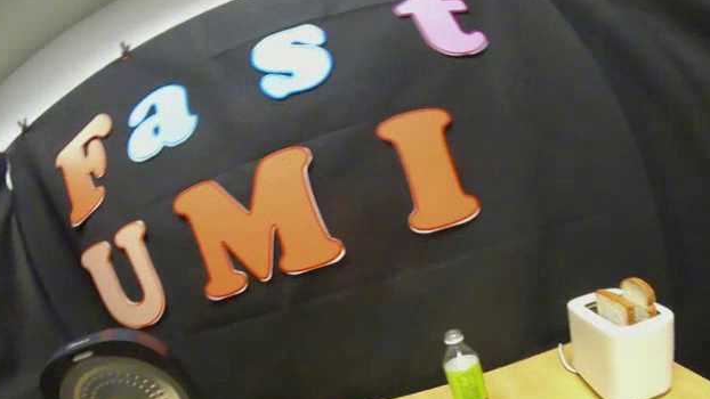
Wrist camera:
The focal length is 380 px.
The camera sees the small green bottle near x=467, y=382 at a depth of 50cm.
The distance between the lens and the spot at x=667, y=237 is 65cm.
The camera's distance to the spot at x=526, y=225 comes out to 76cm.
